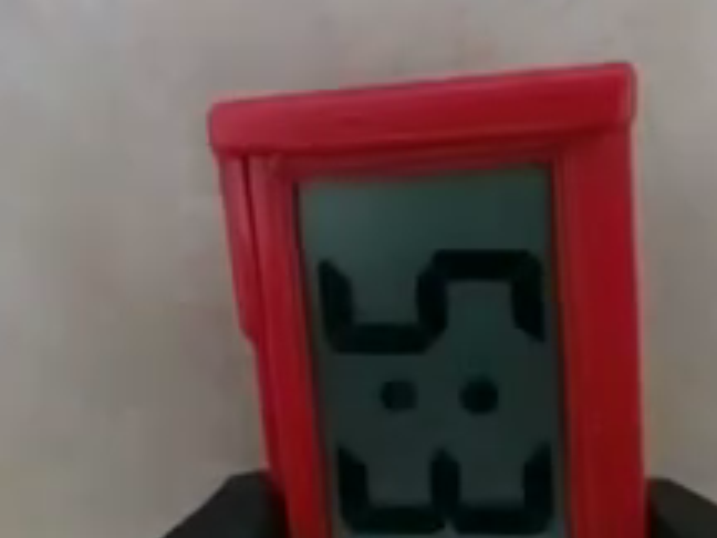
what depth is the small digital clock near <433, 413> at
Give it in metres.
It's roughly 0.091 metres from the lens.

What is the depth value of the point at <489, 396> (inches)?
It's roughly 3.6 inches from the lens.

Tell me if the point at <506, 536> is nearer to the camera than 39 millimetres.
no

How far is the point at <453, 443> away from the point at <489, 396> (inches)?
That's roughly 0.2 inches.

